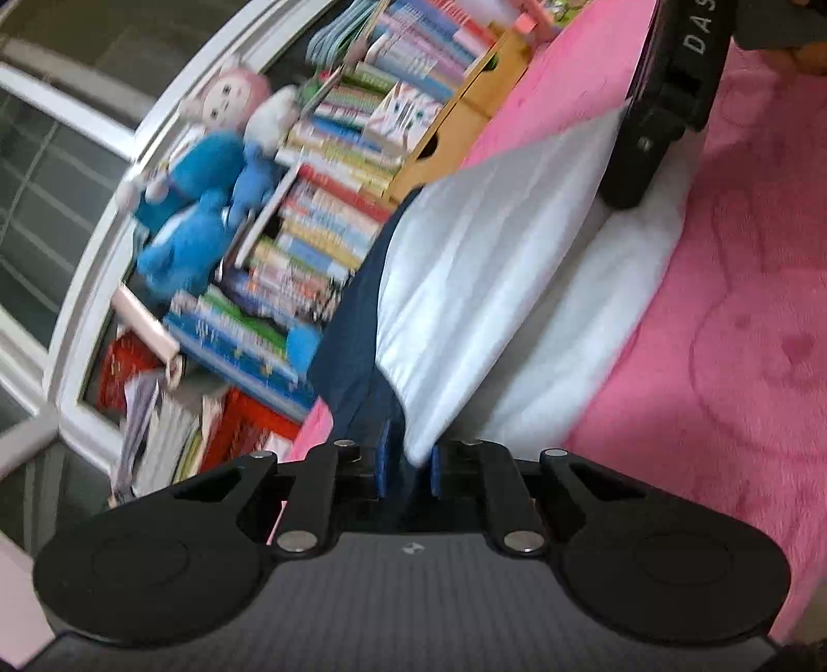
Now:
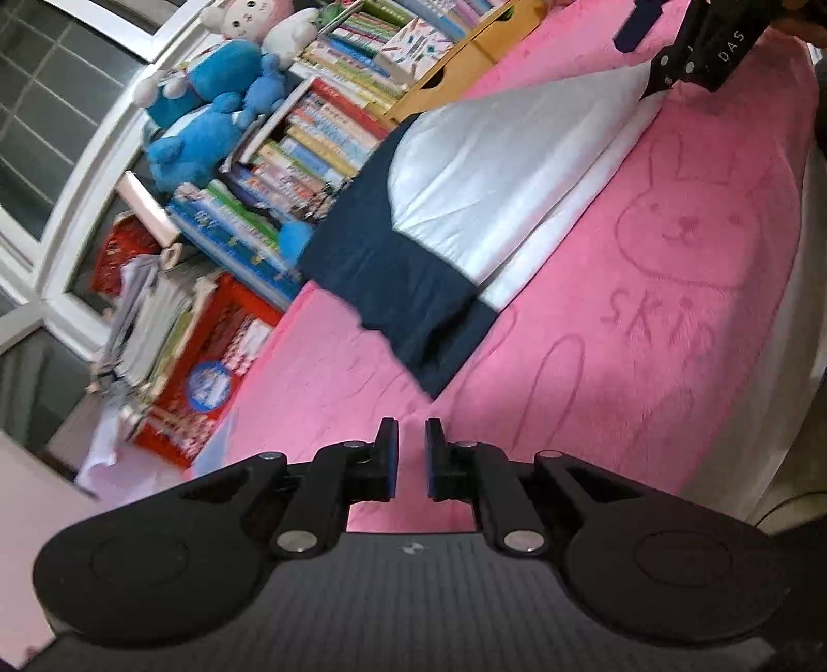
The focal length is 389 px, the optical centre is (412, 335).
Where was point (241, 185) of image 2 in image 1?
[239, 290]
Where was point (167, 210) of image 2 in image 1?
[164, 323]
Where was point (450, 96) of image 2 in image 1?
[448, 164]
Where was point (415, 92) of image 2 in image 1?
[411, 165]
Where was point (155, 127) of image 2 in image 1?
[146, 231]
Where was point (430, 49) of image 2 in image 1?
[419, 115]
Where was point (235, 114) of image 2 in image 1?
[224, 213]
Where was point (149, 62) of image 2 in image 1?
[133, 162]
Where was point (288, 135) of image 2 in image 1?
[283, 229]
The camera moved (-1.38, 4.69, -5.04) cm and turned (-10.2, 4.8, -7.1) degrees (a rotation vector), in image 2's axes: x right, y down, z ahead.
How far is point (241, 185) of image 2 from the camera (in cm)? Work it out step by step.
Match in image 1: (239, 290)
Lens distortion: too large to triangulate
Depth ≈ 55.9 cm
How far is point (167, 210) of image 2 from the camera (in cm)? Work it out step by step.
Match in image 1: (164, 323)
Lens distortion: too large to triangulate
Depth ≈ 50.1 cm
